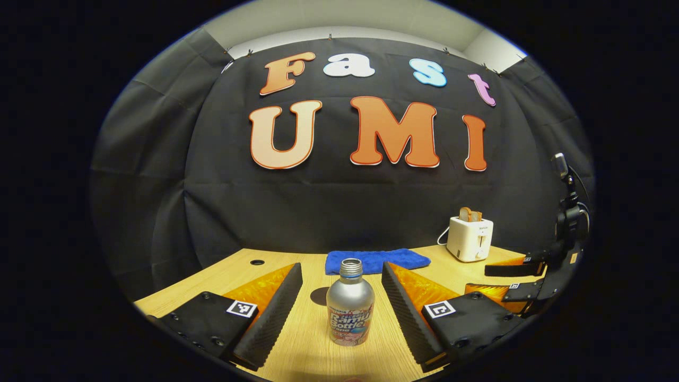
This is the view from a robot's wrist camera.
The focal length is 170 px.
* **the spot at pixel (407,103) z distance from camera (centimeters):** 53
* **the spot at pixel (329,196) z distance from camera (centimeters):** 57
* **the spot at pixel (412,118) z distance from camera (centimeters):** 52
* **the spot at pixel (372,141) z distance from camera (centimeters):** 53
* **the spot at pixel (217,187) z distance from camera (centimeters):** 55
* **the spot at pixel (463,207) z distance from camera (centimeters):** 57
